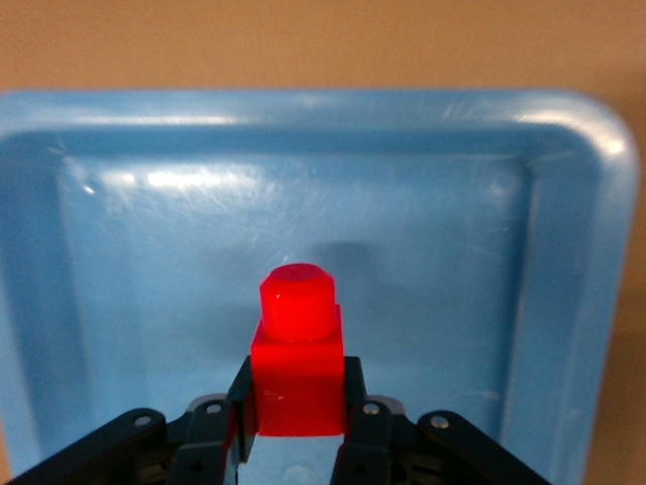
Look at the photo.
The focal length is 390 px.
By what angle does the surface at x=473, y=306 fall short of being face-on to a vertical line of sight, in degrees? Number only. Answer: 1
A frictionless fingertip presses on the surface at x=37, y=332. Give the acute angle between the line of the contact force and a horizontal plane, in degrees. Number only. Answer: 20
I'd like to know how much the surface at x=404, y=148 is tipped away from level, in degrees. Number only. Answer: 69
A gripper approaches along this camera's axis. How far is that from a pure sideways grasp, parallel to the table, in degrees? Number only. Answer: 76
